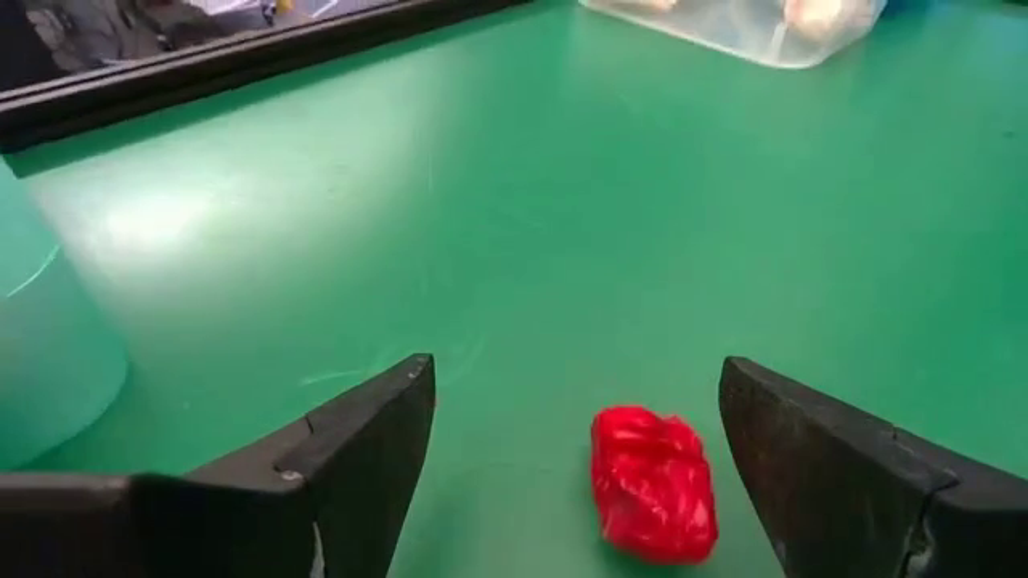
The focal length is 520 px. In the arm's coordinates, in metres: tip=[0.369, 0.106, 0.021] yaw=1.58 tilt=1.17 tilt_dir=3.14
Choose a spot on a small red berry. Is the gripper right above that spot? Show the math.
Small red berry: pixel (654, 484)
Where the gripper would land: (554, 462)
Error right in the picture ≈ 0.019 m
Error up in the picture ≈ -0.015 m
Picture right, in the arm's axes = (cos(yaw), sin(yaw)) = (cos(1.58), sin(1.58)) = (-0.009, 1.000)
Picture up, in the arm's axes = (-sin(yaw), cos(yaw)) = (-1.000, -0.009)
Move = error right × picture right + error up × picture up = 0.019 × (-0.009, 1.000) + (-0.015) × (-1.000, -0.009) = (0.015, 0.019) m
Target = tip + move = (0.369, 0.106) + (0.015, 0.019) = (0.384, 0.125) m
Length of the move = √(0.015² + 0.019²) = 0.024 m
Lined up (within 0.02 m)? 0.024 ≥ 0.02, so no
